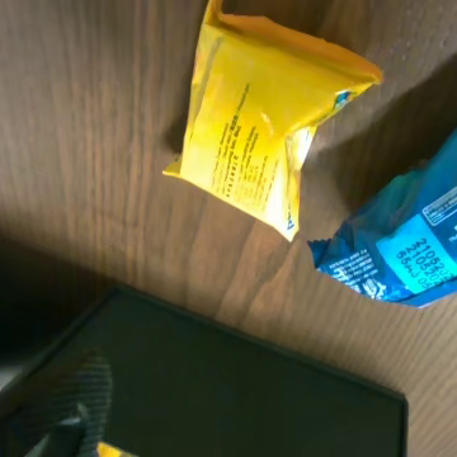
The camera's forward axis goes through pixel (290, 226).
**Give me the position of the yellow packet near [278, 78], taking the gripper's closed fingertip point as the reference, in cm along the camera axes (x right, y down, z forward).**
(-0.3, -8.0, 2.9)

